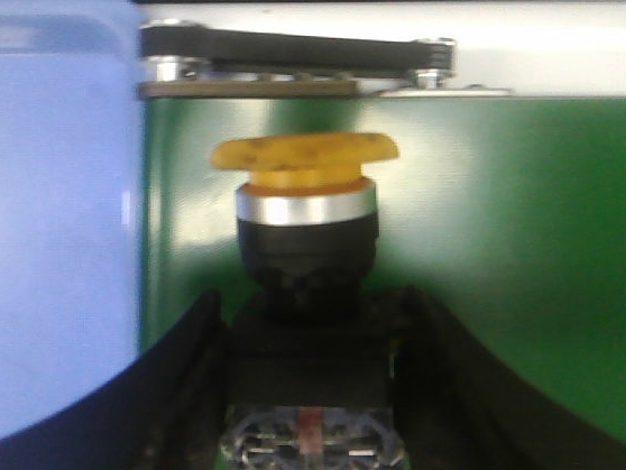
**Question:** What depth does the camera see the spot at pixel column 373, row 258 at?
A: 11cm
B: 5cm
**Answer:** A

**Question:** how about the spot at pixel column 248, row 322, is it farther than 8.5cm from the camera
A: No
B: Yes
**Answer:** B

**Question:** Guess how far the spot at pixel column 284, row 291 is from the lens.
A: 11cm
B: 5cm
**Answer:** A

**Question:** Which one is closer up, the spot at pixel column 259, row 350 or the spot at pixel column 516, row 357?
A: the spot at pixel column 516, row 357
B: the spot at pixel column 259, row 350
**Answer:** B

